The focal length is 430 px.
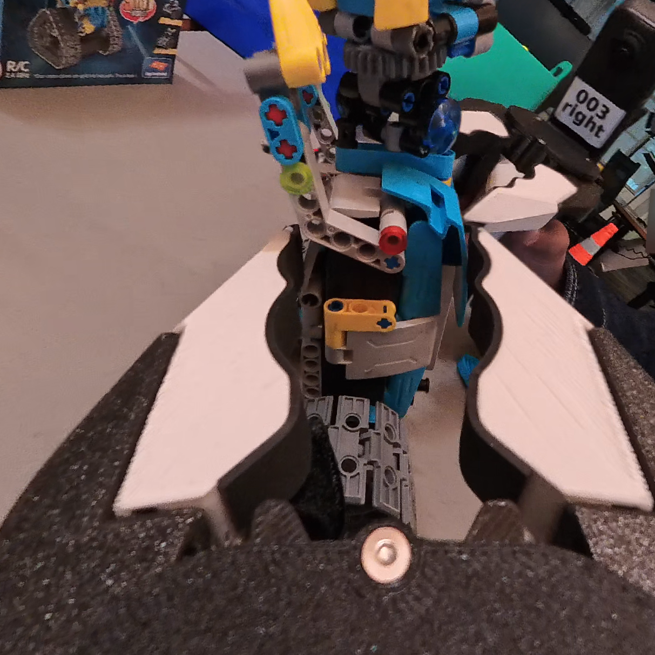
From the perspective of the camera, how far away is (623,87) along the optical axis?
21.4cm

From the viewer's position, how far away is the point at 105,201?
26.8 cm

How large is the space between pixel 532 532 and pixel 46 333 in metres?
0.21

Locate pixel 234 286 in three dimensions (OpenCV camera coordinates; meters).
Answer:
(-0.021, -0.011, 0.108)

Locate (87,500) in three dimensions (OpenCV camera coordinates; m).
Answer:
(-0.032, 0.023, 0.070)

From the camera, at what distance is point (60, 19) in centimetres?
27.4

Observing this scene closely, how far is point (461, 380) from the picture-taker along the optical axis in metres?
0.36

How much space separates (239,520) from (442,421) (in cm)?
26.0

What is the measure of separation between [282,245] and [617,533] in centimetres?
9.6

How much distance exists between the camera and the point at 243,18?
1.595 feet

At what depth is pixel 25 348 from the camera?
200 mm

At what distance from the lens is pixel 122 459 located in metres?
0.07

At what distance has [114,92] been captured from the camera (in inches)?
13.22

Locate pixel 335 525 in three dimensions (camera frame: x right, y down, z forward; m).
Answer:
(0.005, 0.059, 0.145)

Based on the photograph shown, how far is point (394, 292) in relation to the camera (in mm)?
138
